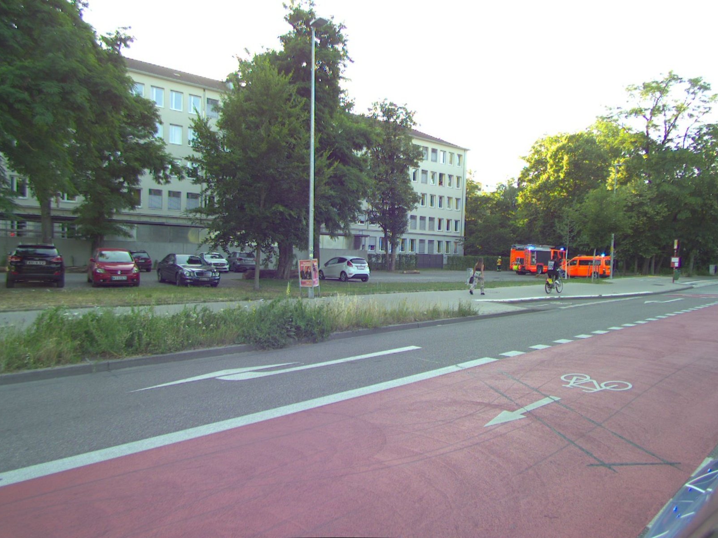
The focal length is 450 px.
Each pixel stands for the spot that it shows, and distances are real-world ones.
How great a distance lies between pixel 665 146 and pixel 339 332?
170 feet

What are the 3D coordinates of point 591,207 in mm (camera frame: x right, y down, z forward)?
(15477, -3925, 30277)

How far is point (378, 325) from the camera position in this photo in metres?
9.88

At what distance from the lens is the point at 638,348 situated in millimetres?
8111

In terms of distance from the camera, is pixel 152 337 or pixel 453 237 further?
pixel 453 237

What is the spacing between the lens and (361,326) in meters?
9.66

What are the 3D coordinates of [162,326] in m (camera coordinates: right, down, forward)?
(-3.11, 0.88, 6.94)

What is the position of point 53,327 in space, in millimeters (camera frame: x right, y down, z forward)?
(-4608, 857, 6558)

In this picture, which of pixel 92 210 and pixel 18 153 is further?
pixel 92 210

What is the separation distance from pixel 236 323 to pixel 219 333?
2.05 ft

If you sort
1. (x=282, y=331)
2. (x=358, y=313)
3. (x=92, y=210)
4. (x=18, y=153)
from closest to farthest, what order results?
(x=282, y=331)
(x=358, y=313)
(x=18, y=153)
(x=92, y=210)

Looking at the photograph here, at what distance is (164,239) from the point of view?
34.7 meters

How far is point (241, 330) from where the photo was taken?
8.03 m

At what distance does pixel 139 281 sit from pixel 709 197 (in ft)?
174

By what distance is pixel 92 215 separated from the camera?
2821 cm

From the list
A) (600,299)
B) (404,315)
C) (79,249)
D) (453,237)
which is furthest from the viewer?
(453,237)

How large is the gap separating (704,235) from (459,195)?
29853 mm

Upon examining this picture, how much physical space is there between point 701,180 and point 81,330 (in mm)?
56210

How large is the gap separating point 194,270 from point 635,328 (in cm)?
1595

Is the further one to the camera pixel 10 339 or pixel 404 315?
pixel 404 315

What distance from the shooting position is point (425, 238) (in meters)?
64.4

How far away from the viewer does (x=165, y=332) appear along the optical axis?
24.1 ft

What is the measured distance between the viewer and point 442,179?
6613 cm
